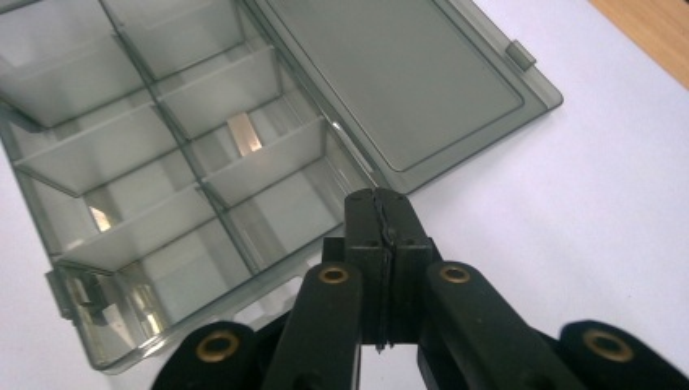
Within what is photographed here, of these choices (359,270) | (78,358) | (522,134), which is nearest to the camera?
(359,270)

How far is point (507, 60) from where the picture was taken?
23.4 centimetres

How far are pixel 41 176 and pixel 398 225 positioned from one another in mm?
171

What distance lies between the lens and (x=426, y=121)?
0.708 feet

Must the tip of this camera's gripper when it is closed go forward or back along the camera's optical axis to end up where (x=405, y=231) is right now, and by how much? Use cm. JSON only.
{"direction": "back", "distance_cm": 3.1}

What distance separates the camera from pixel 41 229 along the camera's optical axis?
0.471 feet

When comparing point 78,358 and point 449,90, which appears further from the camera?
point 449,90

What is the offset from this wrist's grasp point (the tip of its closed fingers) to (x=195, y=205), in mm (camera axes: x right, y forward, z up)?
(-78, 54, 1)

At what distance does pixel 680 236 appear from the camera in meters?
0.200

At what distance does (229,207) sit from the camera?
0.190 m

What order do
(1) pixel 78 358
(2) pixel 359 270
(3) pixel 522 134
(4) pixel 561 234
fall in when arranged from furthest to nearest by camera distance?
(3) pixel 522 134 > (4) pixel 561 234 > (1) pixel 78 358 > (2) pixel 359 270

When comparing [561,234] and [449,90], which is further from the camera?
[449,90]

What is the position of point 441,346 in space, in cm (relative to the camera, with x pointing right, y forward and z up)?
(1.9, 6.8, -2.9)

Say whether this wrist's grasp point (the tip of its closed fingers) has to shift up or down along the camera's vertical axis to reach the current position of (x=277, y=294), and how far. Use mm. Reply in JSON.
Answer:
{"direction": "down", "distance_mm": 44}

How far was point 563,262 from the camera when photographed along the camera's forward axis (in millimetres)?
191

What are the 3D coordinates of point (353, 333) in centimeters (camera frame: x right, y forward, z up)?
(0.1, 5.5, -2.2)

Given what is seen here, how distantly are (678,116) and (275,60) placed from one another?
0.257 metres

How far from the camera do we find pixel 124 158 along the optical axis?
183mm

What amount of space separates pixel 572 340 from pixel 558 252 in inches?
6.31

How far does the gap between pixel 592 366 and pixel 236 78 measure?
0.592 feet

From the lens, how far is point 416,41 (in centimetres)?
23.6

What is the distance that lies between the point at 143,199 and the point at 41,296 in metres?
0.065

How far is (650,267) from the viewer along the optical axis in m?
0.193

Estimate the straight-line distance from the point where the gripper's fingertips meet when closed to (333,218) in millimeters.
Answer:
82

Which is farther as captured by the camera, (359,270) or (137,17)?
(137,17)

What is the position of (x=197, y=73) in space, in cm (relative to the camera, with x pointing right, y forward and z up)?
(-9.1, 21.9, 7.5)

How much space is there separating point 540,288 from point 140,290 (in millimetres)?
205
